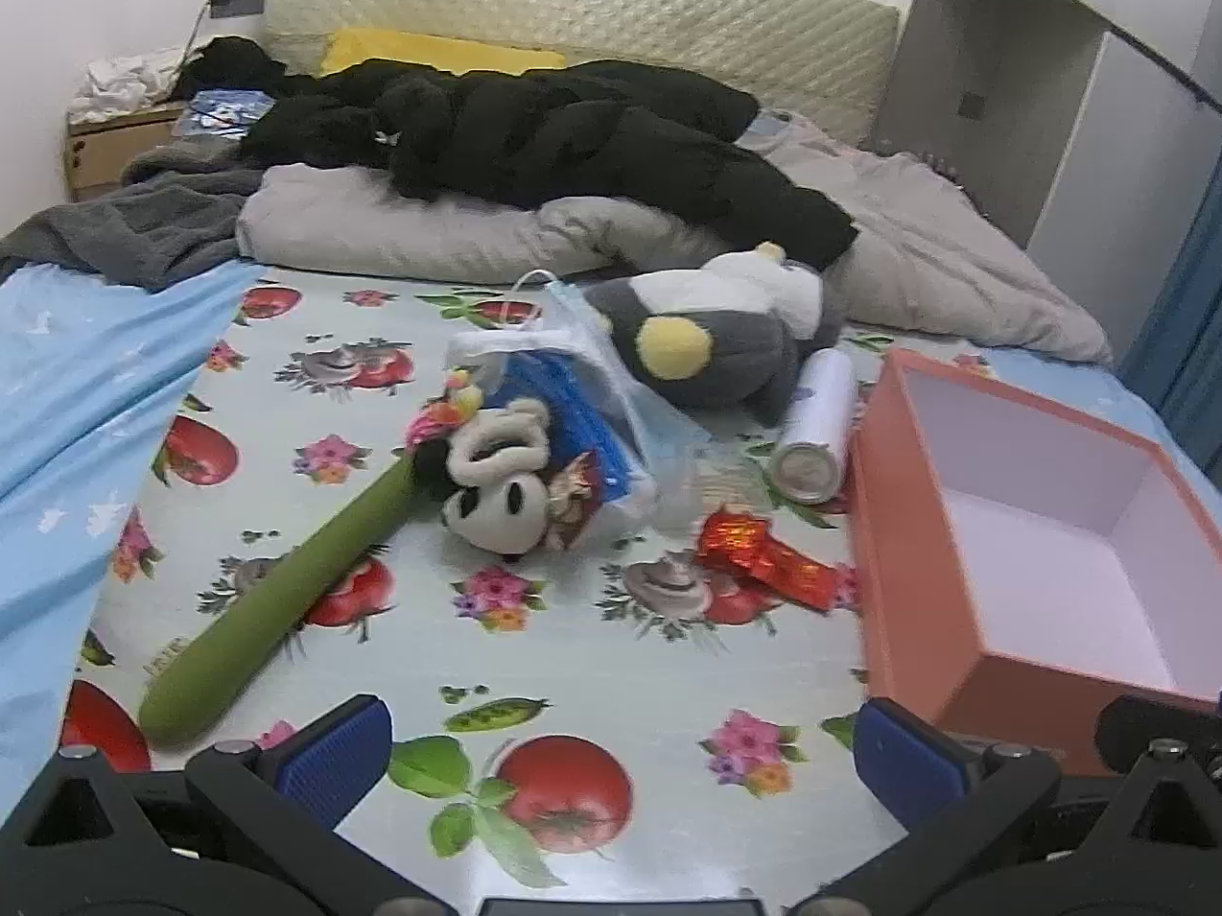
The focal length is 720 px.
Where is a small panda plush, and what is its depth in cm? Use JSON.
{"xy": [498, 497], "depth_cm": 42.2}
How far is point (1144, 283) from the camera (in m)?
1.911
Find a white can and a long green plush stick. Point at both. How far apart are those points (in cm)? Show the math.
White can: at (814, 425), depth ≈ 56.0 cm
Long green plush stick: at (282, 598), depth ≈ 37.3 cm
Gap in the image plane ≈ 36.8 cm
Depth gap = 56.0 - 37.3 = 18.7 cm
Straight-line distance = sqrt(gap in the image plane^2 + depth gap^2) = sqrt(36.8^2 + 18.7^2) = 41.3 cm
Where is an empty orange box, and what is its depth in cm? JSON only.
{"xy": [925, 569], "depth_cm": 38.9}
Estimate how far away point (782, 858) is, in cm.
33.2
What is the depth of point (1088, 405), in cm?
87.5
